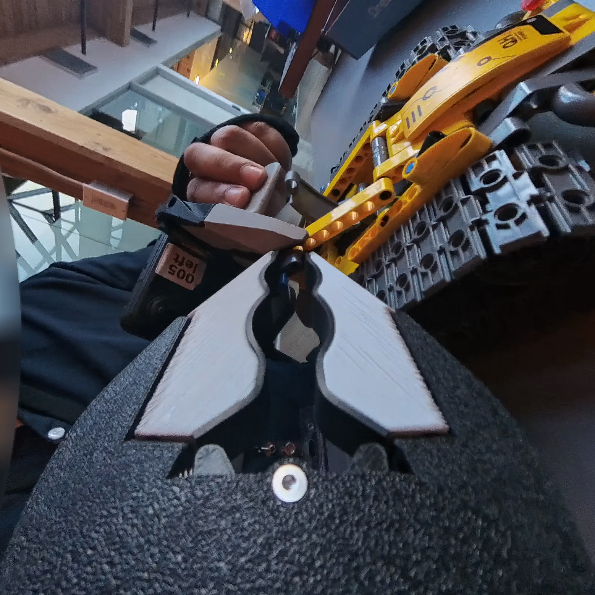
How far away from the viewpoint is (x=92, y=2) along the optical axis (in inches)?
157.92

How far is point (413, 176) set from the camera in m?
0.107

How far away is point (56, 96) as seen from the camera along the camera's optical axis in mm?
3205

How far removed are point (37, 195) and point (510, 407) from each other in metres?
4.907

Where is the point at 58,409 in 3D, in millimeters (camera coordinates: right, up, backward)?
(-215, -100, -278)

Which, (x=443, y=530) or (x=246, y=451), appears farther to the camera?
(x=246, y=451)

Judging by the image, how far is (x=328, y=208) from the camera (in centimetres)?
16.2

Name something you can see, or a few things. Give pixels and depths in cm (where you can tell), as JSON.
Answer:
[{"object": "yellow holed beam", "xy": [350, 215], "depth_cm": 13.0}, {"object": "yellow toy tracked vehicle", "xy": [461, 78], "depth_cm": 10.4}, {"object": "blue pin", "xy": [285, 277]}, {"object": "wooden beam", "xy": [45, 126], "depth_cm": 79.1}]

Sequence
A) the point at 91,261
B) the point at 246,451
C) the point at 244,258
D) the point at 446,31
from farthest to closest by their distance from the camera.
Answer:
the point at 91,261 > the point at 246,451 > the point at 244,258 > the point at 446,31

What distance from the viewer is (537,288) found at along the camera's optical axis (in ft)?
0.351

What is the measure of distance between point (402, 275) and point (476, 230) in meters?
0.028

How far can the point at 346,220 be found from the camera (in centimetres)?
13.2

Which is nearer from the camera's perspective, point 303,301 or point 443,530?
point 443,530

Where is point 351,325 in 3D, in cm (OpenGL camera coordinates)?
(1.6, -0.8, -9.2)

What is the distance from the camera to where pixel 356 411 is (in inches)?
2.69

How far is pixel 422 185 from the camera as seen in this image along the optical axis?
0.109 m

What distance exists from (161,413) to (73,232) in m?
4.447

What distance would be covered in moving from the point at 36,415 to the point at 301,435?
23.3 centimetres
